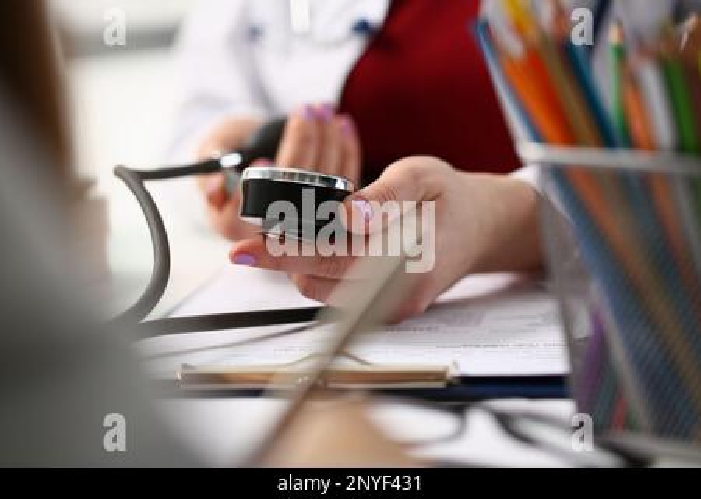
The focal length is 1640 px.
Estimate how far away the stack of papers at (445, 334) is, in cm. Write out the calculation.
Opposite edges: (138, 344), (565, 344)
Physical span parallel to the image plane ~ 19.9 cm
Apparent span = 565 - 138 = 427 px
Depth = focal length * physical span / apparent span = 1640 * 19.9 / 427 = 76.4 cm
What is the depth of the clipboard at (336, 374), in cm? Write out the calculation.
Opposite edges: (175, 377), (457, 373)
Physical span parallel to the image plane ~ 12.2 cm
Apparent span = sqrt((457 - 175)**2 + (377 - 373)**2) = 282 px
Depth = focal length * physical span / apparent span = 1640 * 12.2 / 282 = 71.0 cm
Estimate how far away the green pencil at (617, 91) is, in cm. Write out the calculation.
Opposite edges: (614, 20), (621, 147)
Physical span parallel to the image plane ~ 4.8 cm
Apparent span = sqrt((621 - 614)**2 + (147 - 20)**2) = 127 px
Depth = focal length * physical span / apparent span = 1640 * 4.8 / 127 = 62.0 cm
